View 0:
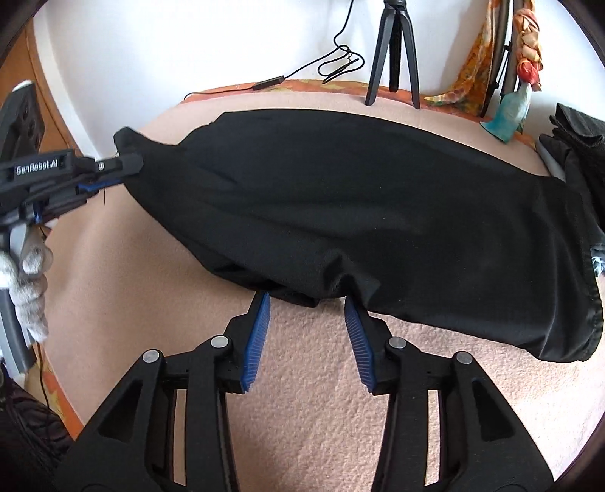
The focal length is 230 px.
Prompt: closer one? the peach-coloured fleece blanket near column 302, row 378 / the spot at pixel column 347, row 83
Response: the peach-coloured fleece blanket near column 302, row 378

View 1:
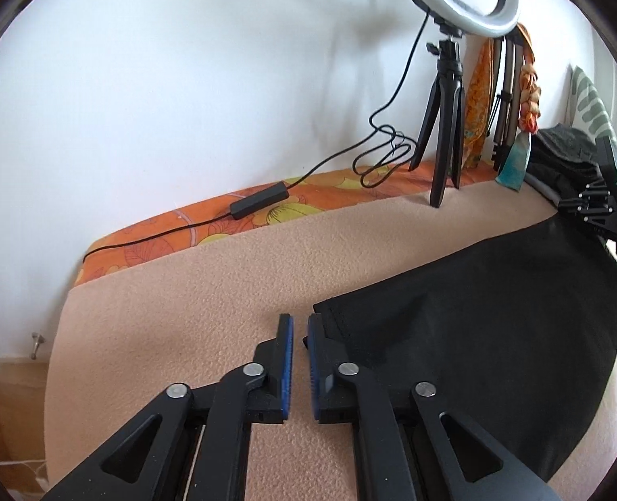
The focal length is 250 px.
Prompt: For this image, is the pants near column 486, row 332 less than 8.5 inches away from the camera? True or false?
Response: true

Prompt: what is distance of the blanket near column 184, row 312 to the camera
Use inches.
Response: 7.3 inches

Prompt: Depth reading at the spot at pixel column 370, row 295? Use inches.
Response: 6.6 inches

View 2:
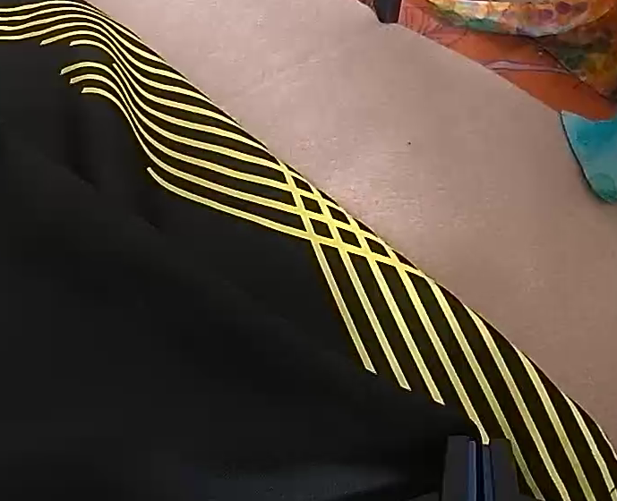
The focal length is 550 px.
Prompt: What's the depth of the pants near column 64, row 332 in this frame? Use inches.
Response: 5.6 inches

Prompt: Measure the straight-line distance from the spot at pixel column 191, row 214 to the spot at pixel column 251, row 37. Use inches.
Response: 4.4 inches

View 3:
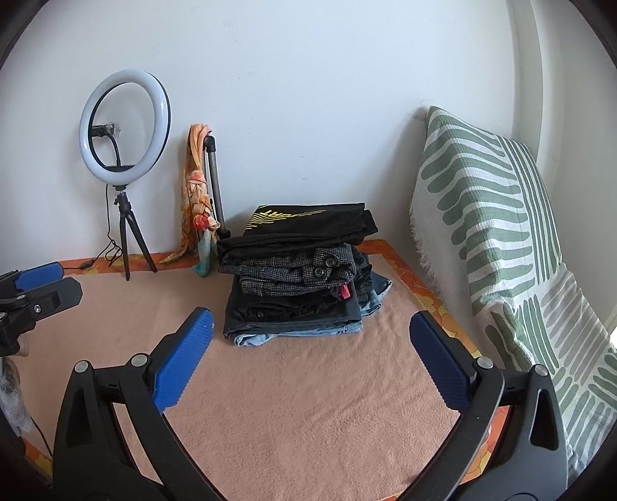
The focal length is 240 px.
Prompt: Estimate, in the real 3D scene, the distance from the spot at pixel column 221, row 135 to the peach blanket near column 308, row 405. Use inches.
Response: 21.7 inches

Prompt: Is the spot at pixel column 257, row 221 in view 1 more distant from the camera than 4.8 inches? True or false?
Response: true

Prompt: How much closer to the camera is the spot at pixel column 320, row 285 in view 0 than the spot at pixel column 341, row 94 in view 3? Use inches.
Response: 13.9 inches

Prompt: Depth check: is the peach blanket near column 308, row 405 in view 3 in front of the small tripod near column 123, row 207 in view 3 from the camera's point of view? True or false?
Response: true

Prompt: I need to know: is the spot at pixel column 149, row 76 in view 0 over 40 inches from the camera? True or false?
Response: false

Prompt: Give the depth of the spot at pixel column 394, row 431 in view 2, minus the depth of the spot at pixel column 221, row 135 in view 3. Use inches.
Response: -13.5 inches

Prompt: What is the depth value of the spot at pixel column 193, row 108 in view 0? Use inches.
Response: 15.3 inches

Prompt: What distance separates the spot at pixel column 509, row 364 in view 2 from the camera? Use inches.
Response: 5.8 inches

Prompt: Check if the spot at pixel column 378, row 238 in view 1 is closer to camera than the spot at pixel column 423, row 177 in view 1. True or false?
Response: true

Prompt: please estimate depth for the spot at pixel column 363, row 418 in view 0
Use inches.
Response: 3.7 inches

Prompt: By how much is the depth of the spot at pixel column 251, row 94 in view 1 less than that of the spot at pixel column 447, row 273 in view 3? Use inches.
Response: 9.8 inches

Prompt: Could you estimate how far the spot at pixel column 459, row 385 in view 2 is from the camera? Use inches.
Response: 5.8 inches

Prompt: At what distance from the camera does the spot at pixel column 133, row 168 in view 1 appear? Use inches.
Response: 9.7 inches

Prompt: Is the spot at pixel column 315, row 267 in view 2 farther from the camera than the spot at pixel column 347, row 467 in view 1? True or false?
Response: true

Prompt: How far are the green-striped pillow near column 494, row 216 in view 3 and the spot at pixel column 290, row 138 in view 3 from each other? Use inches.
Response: 20.1 inches

